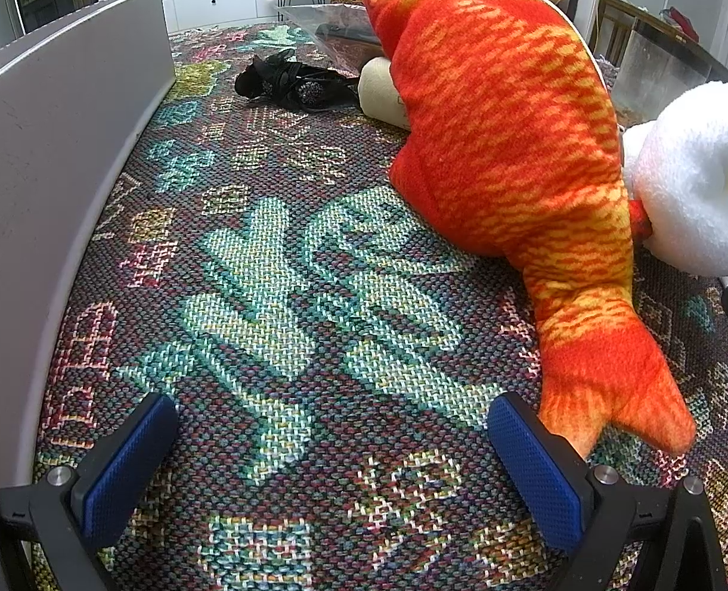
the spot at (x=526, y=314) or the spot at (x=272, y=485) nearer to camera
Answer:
spot at (x=272, y=485)
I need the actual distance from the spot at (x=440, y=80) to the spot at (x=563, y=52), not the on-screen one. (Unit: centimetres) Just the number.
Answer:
4.7
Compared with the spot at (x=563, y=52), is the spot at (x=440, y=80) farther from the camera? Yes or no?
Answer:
yes
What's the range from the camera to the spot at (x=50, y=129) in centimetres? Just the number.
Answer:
10.3
